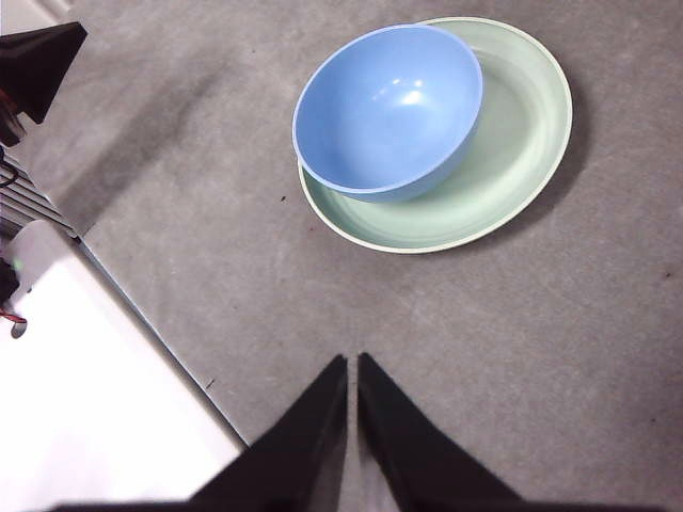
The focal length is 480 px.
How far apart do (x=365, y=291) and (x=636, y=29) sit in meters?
0.276

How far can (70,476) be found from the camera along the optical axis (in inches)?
14.47

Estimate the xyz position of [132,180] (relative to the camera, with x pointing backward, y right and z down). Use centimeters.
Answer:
(-47.3, -21.2, -7.2)

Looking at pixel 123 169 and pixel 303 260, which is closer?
pixel 303 260

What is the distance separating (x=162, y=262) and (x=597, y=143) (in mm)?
353

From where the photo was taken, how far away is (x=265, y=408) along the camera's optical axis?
13.30 inches

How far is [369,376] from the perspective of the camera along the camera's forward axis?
107 millimetres

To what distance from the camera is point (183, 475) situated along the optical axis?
33.6 cm

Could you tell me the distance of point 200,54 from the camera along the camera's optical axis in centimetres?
51.1

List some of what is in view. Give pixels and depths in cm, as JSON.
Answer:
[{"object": "bench", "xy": [534, 353], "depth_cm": 29.2}, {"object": "plate", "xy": [512, 160], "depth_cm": 34.2}]

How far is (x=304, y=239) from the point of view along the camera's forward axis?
1.250ft

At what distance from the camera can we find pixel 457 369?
304 mm

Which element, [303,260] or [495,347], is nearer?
[495,347]

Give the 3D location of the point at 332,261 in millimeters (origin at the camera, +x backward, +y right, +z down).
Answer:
(-365, -13, 6)

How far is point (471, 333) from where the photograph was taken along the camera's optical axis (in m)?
0.310

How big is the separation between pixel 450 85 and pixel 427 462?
322mm

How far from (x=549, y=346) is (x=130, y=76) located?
0.508 meters

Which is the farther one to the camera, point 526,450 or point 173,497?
point 173,497
